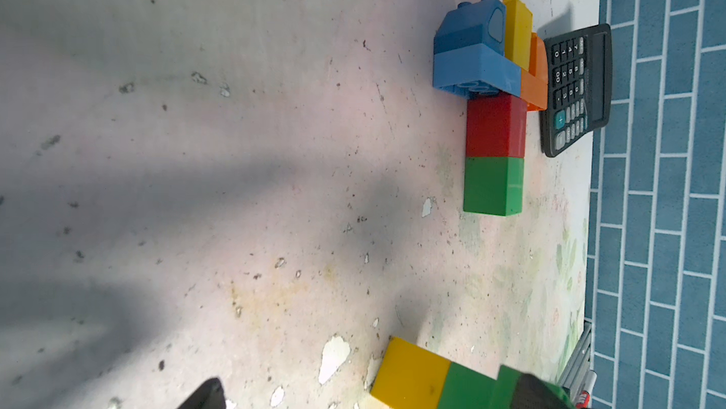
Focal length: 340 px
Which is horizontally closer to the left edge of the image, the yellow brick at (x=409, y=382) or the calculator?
The yellow brick
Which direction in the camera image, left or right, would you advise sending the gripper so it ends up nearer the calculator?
Right
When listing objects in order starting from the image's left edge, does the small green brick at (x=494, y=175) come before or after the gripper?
After
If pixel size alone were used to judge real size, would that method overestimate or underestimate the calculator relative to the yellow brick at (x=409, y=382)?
Underestimate
